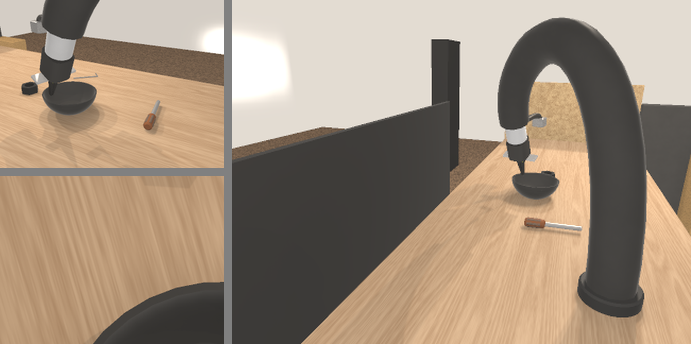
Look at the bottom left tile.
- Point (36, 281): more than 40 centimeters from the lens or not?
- no
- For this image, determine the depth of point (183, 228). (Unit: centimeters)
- 17.0 centimeters
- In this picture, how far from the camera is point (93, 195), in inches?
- 7.0 inches
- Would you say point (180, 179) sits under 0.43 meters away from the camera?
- yes
